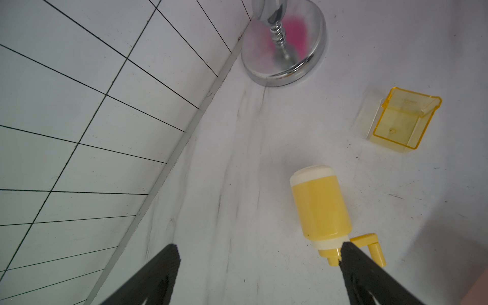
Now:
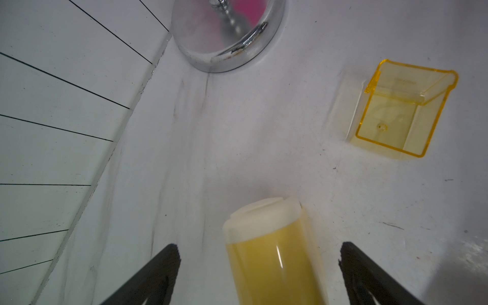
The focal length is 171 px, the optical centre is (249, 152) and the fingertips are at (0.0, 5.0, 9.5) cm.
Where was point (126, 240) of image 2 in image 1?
[199, 201]
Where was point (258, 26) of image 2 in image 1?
[306, 57]
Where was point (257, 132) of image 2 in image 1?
[301, 130]
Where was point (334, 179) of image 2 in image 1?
[356, 164]
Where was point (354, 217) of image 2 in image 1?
[369, 190]
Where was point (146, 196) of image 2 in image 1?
[214, 171]
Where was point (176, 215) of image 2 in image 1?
[238, 185]
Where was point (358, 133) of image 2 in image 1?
[374, 132]
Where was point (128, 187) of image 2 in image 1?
[200, 164]
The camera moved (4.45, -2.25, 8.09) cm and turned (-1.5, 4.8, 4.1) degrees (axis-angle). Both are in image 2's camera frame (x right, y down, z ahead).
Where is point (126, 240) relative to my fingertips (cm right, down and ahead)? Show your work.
Same point in image 1: (199, 201)
Lens distortion: small
Corrected for the turn = (199, 201) rotated by (1.5, -4.8, -4.1) degrees = (187, 202)
Disparity in x = 187 - 126 = 61 px
Pixels from centre = 187 - 249 = -62 px
Depth = (focal length × move right - pixels from centre × move ahead) / disparity = (171 × 4.45 - (-62) × 8.09) / 61 = (760.95 - (-501.58)) / 61 = 1262.53 / 61 = 20.7 cm
Right of the camera ≈ -14.9 cm
Down from the camera ≈ 10.0 cm
From the fingertips = (right, down, depth) - fingertips = (-14.9, 10.0, 20.7) - (0.0, 5.0, 9.5) = (-14.9, 5.0, 11.2) cm
Between the fingers? no
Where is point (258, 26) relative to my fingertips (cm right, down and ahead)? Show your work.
Same point in image 1: (306, 57)
Lens distortion: small
Corrected for the turn = (306, 57) rotated by (1.5, -4.8, -4.1) degrees = (284, 50)
Disparity in x = 284 - 258 = 26 px
Pixels from centre = 284 - 249 = 35 px
Depth = (focal length × move right - pixels from centre × move ahead) / disparity = (171 × 4.45 - 35 × 8.09) / 26 = (760.95 - 283.15) / 26 = 477.8 / 26 = 18.4 cm
Right of the camera ≈ 0.9 cm
Down from the camera ≈ -12.8 cm
From the fingertips = (right, down, depth) - fingertips = (0.9, -12.8, 18.4) - (0.0, 5.0, 9.5) = (0.9, -17.8, 8.9) cm
Between the fingers? no
